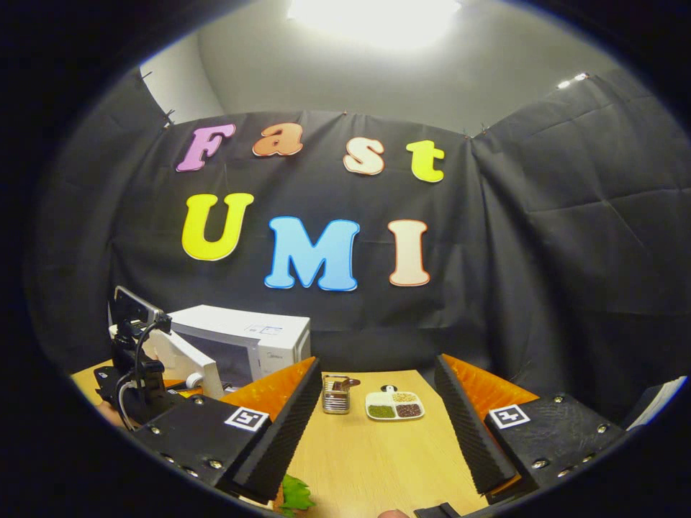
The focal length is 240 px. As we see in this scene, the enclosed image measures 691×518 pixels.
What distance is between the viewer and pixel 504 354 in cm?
68.6

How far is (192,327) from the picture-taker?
1.505 feet

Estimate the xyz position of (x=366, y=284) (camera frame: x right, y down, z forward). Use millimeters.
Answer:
(80, 111, 871)

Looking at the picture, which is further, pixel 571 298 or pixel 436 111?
pixel 436 111

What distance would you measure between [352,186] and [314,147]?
297mm

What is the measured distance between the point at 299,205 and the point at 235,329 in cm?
59.5

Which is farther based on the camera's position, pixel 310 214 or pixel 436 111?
pixel 436 111

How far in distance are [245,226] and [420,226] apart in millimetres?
726

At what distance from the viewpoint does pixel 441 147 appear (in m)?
1.039

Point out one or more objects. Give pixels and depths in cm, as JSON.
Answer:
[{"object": "microwave", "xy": [265, 338], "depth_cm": 48.7}]

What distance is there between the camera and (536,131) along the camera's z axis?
0.580 m

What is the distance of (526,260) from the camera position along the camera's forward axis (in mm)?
700

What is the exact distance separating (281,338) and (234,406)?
46.9 centimetres

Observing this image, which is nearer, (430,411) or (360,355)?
(430,411)

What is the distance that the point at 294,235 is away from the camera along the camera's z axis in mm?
877

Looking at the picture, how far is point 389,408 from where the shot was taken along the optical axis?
0.481m

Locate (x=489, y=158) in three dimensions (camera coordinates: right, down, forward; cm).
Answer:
(72.5, -61.1, 92.3)

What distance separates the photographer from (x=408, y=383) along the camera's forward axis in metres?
0.652
